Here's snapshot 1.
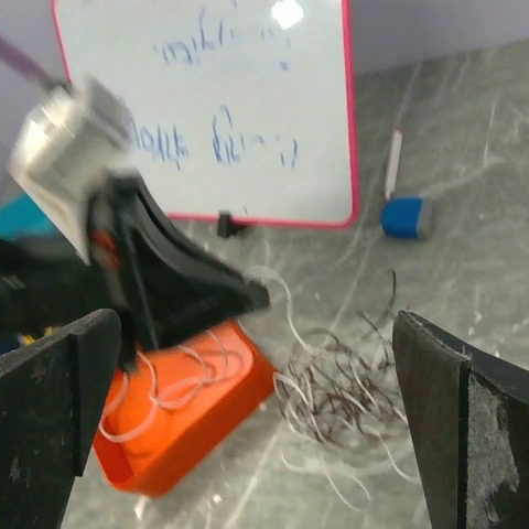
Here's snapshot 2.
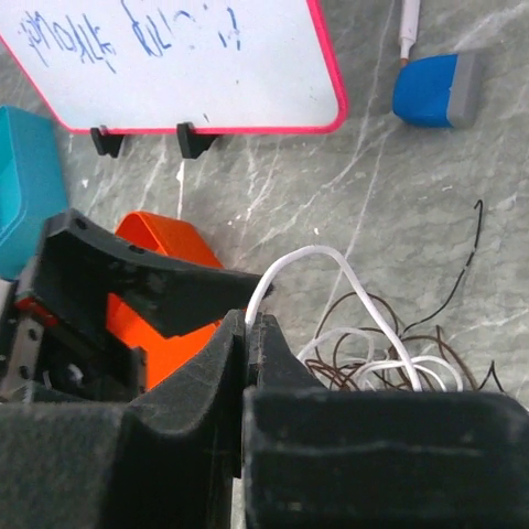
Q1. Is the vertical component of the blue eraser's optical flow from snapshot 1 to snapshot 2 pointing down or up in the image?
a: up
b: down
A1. a

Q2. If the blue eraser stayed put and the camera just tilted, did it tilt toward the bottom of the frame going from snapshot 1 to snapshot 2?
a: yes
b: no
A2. a

